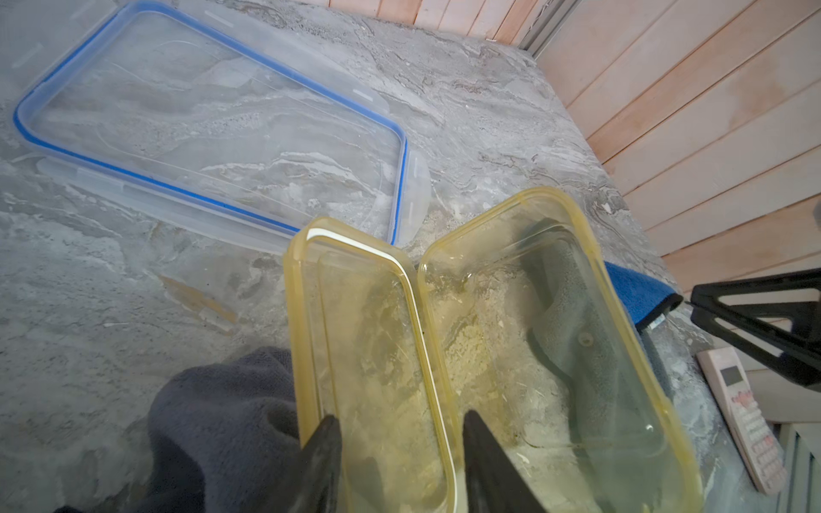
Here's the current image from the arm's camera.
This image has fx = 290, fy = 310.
Operator: Measured only along the gripper's pointing direction, how far away from the fingertips is the blue-rimmed lid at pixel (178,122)?
Robot: 16.0 cm
Operator: my fingertips and the blue cloth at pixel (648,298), less than 50 cm apart? True or false?
Robot: true
Operator: Before grasping the blue-rimmed lid, what lateral and vertical alignment move is needed?
Robot: 15.8 cm left, 8.0 cm up
